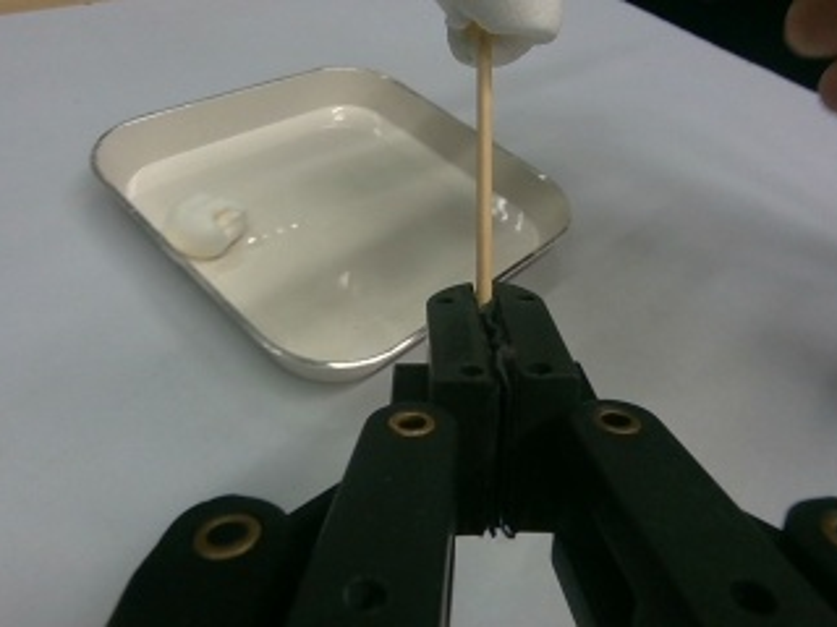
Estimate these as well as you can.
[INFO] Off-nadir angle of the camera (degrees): 42
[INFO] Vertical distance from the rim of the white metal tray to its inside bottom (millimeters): 16
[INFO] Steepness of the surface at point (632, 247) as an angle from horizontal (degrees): 0
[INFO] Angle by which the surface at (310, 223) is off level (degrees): 1
